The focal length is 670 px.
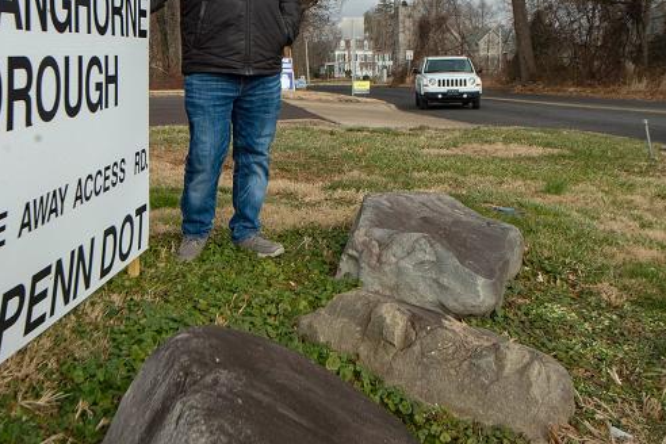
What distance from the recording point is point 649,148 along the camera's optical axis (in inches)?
318

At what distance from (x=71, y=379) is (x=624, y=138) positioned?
992 cm

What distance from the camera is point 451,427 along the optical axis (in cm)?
222

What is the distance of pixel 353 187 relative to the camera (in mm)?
5683

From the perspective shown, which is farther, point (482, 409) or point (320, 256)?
point (320, 256)

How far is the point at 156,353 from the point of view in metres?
1.75

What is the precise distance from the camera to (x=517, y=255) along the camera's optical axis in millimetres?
3486

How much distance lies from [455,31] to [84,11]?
57030 millimetres

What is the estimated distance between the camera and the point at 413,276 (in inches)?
119

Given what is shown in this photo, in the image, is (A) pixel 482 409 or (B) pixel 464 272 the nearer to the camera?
(A) pixel 482 409

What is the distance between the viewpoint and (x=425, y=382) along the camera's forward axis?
2331 millimetres

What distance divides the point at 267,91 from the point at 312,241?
0.91 meters

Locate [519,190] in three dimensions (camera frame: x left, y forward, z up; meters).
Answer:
(-1.54, 6.00, 0.30)

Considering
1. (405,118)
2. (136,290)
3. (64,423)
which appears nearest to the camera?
(64,423)

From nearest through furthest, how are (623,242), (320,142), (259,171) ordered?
(259,171) → (623,242) → (320,142)

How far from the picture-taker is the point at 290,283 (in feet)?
10.2

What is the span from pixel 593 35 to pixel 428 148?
2530cm

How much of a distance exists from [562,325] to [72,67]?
2271 mm

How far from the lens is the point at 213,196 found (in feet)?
10.7

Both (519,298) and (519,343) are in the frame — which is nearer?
(519,343)

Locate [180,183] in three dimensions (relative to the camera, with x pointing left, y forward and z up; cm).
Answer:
(128, 550, 32)

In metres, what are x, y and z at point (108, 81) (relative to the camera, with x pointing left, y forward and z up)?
(0.85, 2.40, 0.53)

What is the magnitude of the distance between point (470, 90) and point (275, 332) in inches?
733
